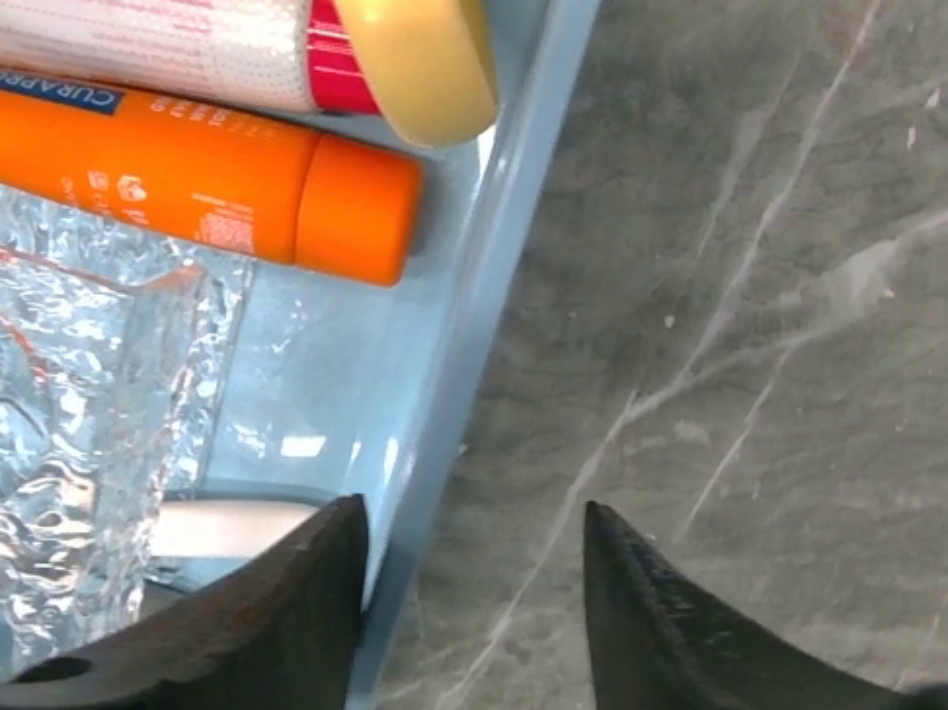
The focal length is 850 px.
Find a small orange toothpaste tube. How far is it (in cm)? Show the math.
Location: (221, 176)
Edges: (34, 194), (62, 78)
Size in pixels = √((62 − 34)² + (194 − 78)²) = 119 px
Physical size ≈ 2.4 cm
Depth = focal length × physical size / size in pixels = 850 × 2.4 / 119 = 17.1 cm
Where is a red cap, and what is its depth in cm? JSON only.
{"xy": [342, 92], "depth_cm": 16.9}
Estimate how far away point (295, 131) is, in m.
0.175
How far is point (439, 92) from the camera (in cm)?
10.6
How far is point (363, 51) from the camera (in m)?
0.100
